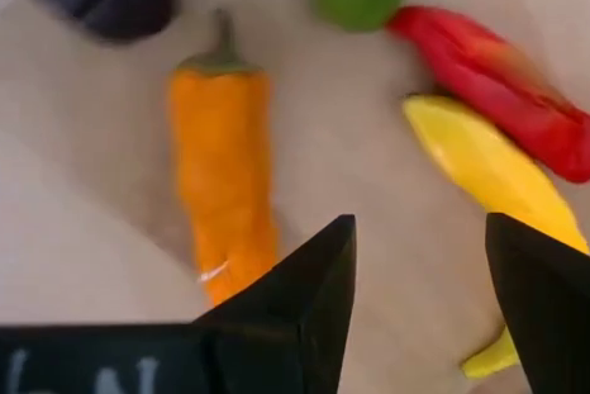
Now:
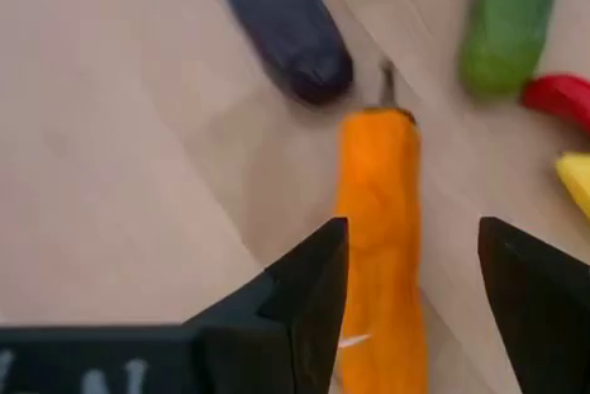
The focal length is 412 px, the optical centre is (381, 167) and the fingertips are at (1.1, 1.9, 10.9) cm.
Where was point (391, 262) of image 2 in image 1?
[242, 218]
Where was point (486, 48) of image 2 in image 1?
out of view
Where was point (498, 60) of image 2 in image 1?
[356, 2]
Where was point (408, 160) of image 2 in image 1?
[254, 127]
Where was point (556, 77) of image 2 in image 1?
[419, 13]
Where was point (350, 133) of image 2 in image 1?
[182, 99]
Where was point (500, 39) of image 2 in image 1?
out of view
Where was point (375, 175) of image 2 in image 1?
[217, 149]
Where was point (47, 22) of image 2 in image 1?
out of view
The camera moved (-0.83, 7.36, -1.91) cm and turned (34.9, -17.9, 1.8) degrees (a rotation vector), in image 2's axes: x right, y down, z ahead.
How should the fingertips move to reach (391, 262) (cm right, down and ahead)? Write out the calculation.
In image 1: (242, 218)
Lens distortion: small
Without the rotation = (242, 218) rotated by (-34.9, 17.9, -1.8) degrees = (365, 528)
Parallax in y = 528 - 262 = 266 px
Pixels from centre = 528 - 167 = 361 px
Depth = (focal length × move down - pixels from centre × move ahead) / parallax = (412 × 7.36 - 361 × (-1.91)) / 266 = (3032.32 - (-689.51)) / 266 = 3721.83 / 266 = 14.0 cm
Right of the camera = (x - centre x) × depth / focal length = (391 - 381) × 14.0 / 412 = 0.3 cm
Down from the camera = (y - centre y) × depth / focal length = (262 - 167) × 14.0 / 412 = 3.2 cm
From the fingertips = (right, down, depth) - fingertips = (0.3, 3.2, 14.0) - (1.1, 1.9, 10.9) = (-0.8, 1.3, 3.1) cm
Between the fingers? no
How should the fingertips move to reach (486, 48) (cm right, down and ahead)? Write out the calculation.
In image 1: out of view, so can't triangulate
Depth by eye ≈ 16.1 cm
Right of the camera = (x - centre x) × depth / focal length = (486 - 381) × 16.1 / 412 = 4.1 cm
Down from the camera = (y - centre y) × depth / focal length = (48 - 167) × 16.1 / 412 = -4.7 cm
From the fingertips = (right, down, depth) - fingertips = (4.1, -4.7, 16.1) - (1.1, 1.9, 10.9) = (3.0, -6.6, 5.2) cm
Between the fingers? no
